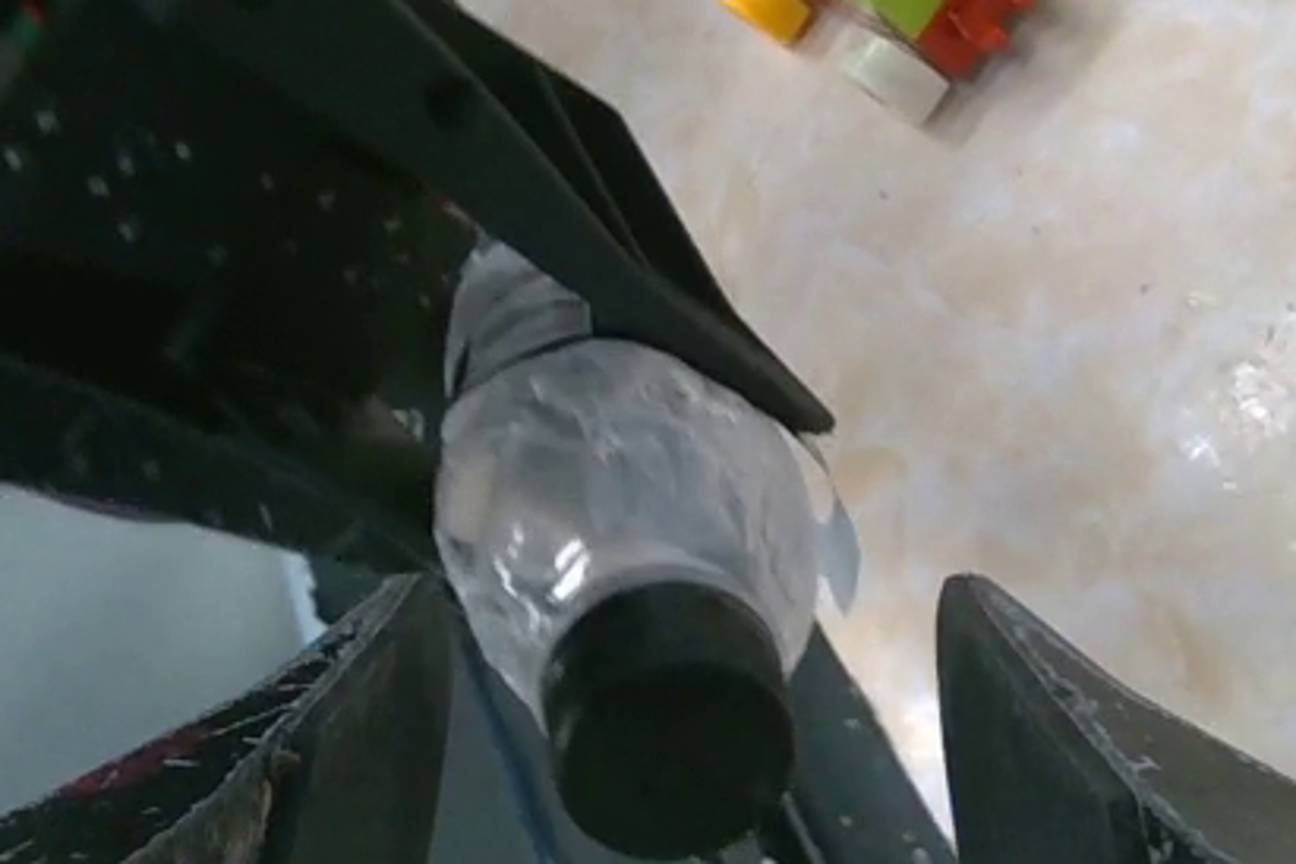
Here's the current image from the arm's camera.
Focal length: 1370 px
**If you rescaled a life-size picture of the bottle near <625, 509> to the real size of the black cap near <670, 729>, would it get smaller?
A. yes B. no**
A

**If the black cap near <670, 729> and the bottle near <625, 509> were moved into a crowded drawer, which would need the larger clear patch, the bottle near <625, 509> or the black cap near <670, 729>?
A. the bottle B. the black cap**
A

